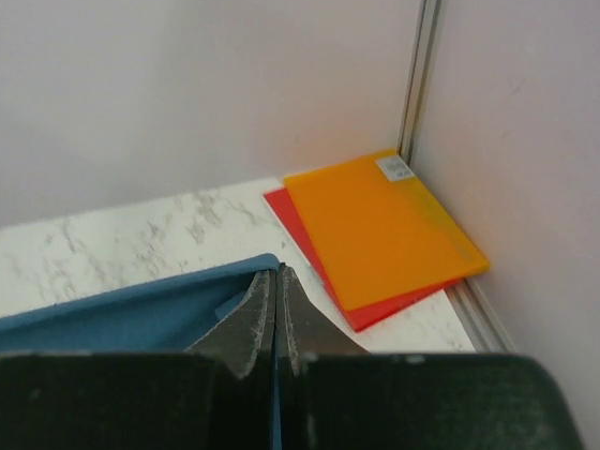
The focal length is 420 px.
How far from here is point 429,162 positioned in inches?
30.74

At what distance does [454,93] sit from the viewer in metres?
0.65

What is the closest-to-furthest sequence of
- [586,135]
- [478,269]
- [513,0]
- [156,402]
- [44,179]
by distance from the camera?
[156,402] < [586,135] < [513,0] < [478,269] < [44,179]

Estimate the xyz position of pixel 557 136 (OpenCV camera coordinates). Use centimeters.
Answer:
(28.6, -9.8, 47.2)

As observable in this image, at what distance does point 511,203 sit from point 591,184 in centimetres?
13.5

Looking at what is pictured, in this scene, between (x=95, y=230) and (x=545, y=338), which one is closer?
(x=545, y=338)

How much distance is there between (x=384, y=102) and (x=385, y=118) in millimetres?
36

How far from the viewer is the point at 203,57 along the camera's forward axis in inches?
24.88

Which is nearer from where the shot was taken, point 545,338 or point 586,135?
point 586,135

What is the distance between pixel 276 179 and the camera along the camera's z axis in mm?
834

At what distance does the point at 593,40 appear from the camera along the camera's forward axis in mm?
405

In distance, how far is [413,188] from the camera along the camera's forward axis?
0.78m

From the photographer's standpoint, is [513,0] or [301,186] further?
[301,186]

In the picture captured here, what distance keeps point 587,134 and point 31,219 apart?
0.89 m

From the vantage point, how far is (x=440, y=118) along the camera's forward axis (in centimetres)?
70.6

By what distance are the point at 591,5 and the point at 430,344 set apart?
1.421ft

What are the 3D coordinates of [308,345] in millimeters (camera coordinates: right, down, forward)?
(1, 23, 80)

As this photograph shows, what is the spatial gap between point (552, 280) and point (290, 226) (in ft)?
1.28

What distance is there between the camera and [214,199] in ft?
2.64

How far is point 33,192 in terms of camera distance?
2.421 feet

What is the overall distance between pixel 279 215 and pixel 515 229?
0.37 metres

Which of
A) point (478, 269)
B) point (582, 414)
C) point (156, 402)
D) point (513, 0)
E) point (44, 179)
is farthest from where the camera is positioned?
point (44, 179)

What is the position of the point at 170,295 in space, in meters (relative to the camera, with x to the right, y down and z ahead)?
(-0.050, 0.027, 0.159)
